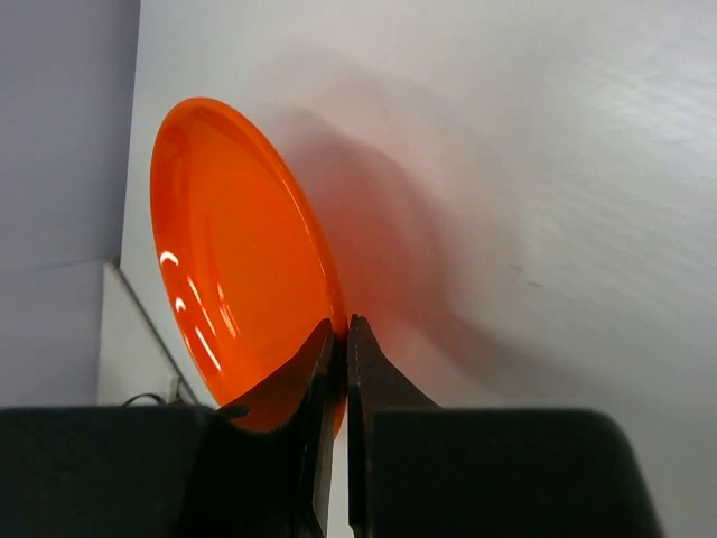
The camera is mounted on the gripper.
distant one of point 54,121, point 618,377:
Point 54,121
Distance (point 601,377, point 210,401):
26.8 centimeters
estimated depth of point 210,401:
31.6 centimeters
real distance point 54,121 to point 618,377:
43.8 centimeters
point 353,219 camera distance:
18.7 centimeters
